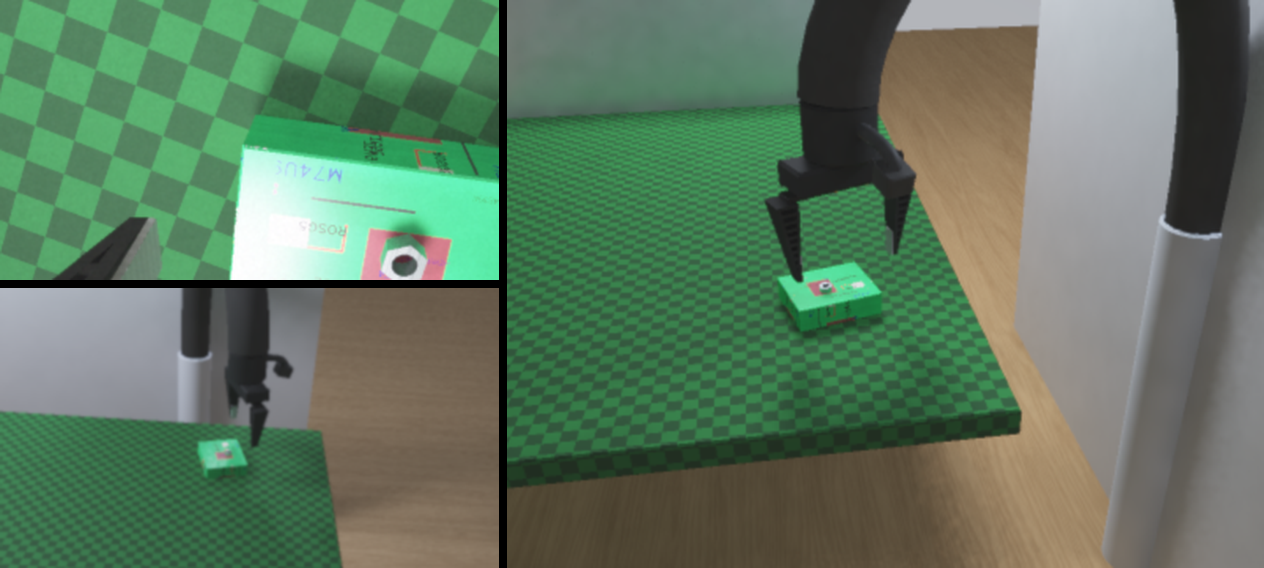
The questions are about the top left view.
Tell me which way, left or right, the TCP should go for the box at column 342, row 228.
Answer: left
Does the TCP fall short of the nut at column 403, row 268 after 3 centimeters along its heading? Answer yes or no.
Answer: yes
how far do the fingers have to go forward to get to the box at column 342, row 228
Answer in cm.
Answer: around 4.4 centimeters
